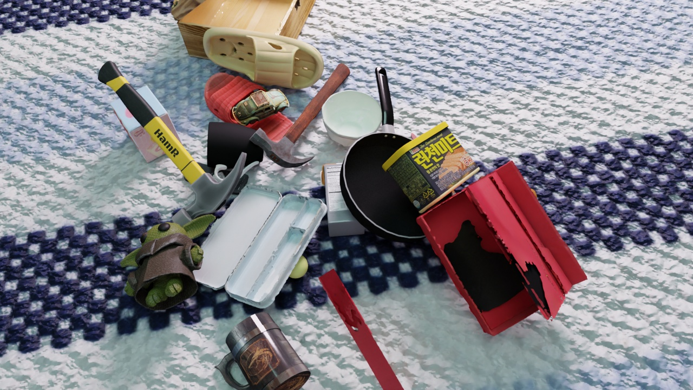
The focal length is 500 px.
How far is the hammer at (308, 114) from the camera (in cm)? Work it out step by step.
Opposite edges: (255, 144), (349, 68)
Physical size across the line of sight ≈ 23.8 cm
Size in the image = sqrt((349 - 255)^2 + (144 - 68)^2) = 121 px
Depth = focal length * physical size / size in the image = 500 * 23.8 / 121 = 98.3 cm
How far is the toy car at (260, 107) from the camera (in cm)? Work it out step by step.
Opposite edges: (233, 116), (284, 94)
Physical size across the line of sight ≈ 10.6 cm
Size in the image = sqrt((284 - 233)^2 + (116 - 94)^2) = 56 px
Depth = focal length * physical size / size in the image = 500 * 10.6 / 56 = 94.6 cm
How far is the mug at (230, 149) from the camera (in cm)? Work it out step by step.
Opposite edges: (207, 152), (263, 153)
Physical size across the line of sight ≈ 10.4 cm
Size in the image = sqrt((263 - 207)^2 + (153 - 152)^2) = 56 px
Depth = focal length * physical size / size in the image = 500 * 10.4 / 56 = 92.9 cm
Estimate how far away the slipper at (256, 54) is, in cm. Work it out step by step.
Opposite edges: (204, 49), (323, 69)
Physical size across the line of sight ≈ 24.6 cm
Size in the image = sqrt((323 - 204)^2 + (69 - 49)^2) = 121 px
Depth = focal length * physical size / size in the image = 500 * 24.6 / 121 = 101.7 cm
